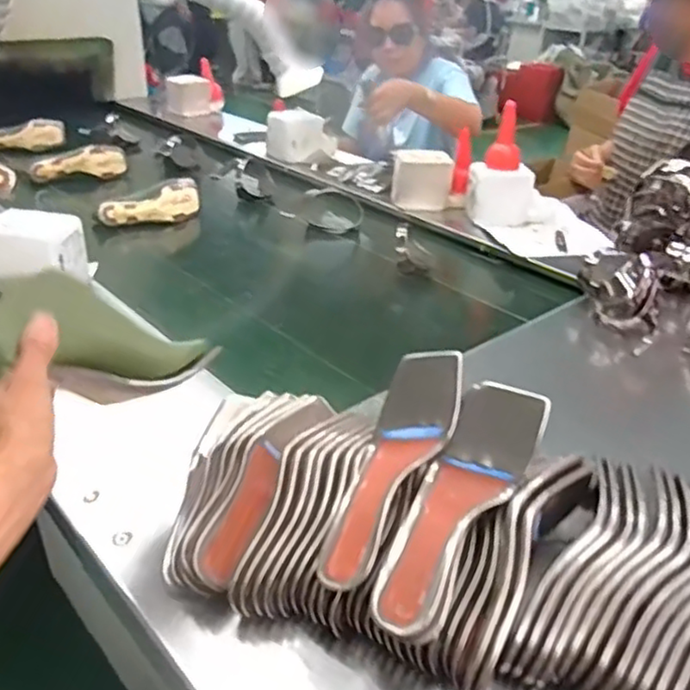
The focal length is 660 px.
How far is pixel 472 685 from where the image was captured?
466mm

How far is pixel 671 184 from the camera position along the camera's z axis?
1.05 m

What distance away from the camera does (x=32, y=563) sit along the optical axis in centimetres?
138.1

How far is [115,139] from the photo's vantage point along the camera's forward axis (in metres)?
1.89

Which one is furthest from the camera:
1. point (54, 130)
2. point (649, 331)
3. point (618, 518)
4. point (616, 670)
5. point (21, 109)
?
point (21, 109)

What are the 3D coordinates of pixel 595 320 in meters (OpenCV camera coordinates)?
(0.409, -0.041, 1.068)

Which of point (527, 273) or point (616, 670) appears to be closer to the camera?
point (616, 670)

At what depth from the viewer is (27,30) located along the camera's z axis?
2.17 meters

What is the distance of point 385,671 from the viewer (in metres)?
0.53

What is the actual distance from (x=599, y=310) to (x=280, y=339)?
0.51 metres

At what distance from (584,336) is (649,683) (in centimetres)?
69.7

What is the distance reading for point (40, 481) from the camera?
17.31 inches

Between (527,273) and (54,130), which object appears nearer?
(527,273)

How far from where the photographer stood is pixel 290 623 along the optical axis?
0.55 m

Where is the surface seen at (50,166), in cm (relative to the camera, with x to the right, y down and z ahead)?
(-69.2, -41.8, 159.8)

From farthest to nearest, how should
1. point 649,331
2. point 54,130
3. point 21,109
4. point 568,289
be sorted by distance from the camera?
point 21,109 > point 54,130 > point 568,289 > point 649,331

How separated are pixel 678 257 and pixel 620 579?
0.74 meters

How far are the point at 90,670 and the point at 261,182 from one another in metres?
1.12

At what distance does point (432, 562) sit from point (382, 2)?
173.6 centimetres

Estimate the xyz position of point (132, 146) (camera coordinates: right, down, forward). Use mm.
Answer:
(-603, -562, 1923)

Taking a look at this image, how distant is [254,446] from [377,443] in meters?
0.12

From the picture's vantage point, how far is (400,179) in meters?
1.47

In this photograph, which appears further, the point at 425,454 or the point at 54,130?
the point at 54,130
